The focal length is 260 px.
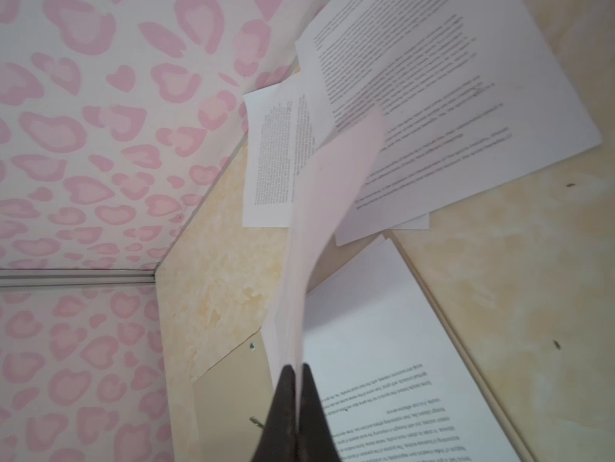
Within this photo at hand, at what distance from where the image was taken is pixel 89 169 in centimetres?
42.2

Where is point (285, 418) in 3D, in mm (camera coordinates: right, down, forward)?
(-6, 46, 67)

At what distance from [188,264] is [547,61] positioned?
0.598m

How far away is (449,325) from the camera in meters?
0.221

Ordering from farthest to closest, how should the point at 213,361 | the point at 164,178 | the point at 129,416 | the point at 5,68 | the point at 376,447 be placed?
the point at 129,416 → the point at 164,178 → the point at 213,361 → the point at 5,68 → the point at 376,447

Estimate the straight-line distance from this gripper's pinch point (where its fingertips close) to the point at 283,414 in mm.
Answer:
26

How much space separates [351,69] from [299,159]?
0.117m

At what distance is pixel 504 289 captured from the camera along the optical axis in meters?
0.200

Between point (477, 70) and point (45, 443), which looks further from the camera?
point (45, 443)

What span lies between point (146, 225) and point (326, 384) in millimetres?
520

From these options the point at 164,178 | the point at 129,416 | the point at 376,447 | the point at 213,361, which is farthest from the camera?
the point at 129,416

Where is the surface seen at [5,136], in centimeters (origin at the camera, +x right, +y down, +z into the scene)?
(-42.4, -12.4, 33.9)

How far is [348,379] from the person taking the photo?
27.4 cm

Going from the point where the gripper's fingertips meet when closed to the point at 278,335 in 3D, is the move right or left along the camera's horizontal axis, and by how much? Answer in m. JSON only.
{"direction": "left", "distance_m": 0.034}

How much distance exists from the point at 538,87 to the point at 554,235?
10.1 cm

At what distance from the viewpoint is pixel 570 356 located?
175mm

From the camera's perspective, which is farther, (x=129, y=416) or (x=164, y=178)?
(x=129, y=416)

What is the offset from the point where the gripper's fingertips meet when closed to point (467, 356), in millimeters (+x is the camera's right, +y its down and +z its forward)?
(132, 42, 117)

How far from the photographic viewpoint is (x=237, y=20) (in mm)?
339

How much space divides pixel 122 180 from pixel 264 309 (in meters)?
0.354

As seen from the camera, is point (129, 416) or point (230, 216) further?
point (129, 416)

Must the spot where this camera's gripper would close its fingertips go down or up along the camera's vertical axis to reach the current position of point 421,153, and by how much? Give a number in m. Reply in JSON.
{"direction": "up", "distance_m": 0.119}

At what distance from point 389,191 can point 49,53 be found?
42.4cm

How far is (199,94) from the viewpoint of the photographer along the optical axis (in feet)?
1.299

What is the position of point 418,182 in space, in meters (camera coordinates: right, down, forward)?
(0.103, -0.042, 0.248)

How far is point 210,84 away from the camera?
0.390 metres

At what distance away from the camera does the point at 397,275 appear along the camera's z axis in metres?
0.250
